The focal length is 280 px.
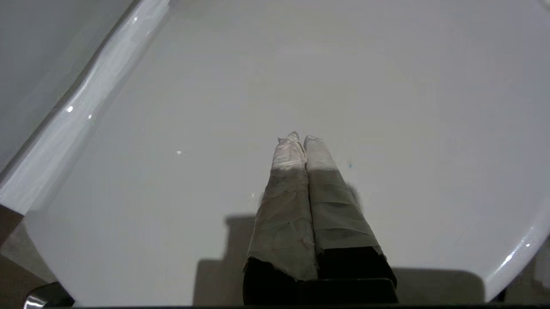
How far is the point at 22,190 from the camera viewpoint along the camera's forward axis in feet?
1.234

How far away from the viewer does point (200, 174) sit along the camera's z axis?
1.228ft

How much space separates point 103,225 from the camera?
0.353m

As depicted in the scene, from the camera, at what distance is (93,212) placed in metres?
0.356

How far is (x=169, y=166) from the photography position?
37.5 cm

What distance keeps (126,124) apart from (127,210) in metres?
0.116

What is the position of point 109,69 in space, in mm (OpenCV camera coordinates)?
(-260, -135, 431)

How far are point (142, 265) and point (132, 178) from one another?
112mm

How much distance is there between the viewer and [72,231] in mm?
351

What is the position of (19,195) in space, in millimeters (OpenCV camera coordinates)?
(-348, 52, 374)

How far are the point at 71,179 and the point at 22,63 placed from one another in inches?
5.81

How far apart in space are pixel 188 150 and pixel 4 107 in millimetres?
215

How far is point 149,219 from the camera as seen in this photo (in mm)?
358

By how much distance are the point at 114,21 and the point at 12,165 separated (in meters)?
0.246

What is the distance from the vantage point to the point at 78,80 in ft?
1.346

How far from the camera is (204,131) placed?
0.387 m

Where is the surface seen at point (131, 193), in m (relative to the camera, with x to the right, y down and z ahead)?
(-0.189, 0.048, 0.364)

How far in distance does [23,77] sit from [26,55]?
0.027 meters
